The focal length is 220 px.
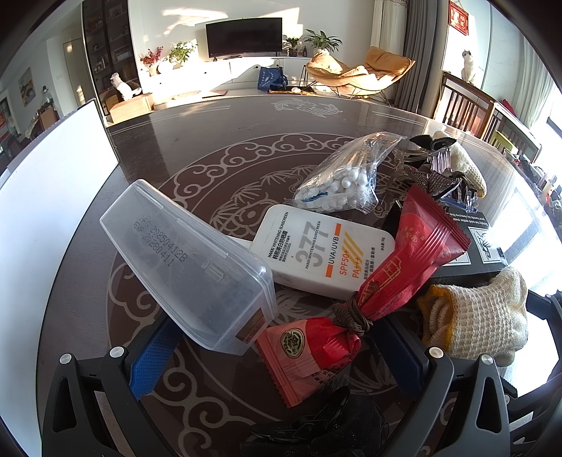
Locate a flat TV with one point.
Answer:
[244,37]

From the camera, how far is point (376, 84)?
1185 millimetres

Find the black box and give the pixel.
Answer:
(470, 253)

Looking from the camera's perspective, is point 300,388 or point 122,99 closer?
point 300,388

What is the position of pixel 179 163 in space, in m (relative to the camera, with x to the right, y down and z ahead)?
(-0.104, -0.085, 0.205)

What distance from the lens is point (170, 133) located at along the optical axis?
258 mm

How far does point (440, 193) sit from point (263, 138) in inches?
7.56

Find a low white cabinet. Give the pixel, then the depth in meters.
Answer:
[211,76], 1.862 meters

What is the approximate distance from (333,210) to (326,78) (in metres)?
1.670

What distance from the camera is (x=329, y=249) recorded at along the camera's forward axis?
11.8 centimetres

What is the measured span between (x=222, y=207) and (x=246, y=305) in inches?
4.46

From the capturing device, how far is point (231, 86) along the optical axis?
79.52 inches

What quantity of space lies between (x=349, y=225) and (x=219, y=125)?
23.5 centimetres

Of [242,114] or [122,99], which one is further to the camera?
[122,99]

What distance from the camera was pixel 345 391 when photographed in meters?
0.080

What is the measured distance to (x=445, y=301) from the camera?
0.279 ft

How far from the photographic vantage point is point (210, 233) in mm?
72

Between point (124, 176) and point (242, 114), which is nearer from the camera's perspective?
point (124, 176)

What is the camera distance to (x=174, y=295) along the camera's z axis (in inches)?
2.62

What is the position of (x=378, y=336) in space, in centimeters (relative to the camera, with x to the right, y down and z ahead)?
(5.2, 4.7, 9.3)
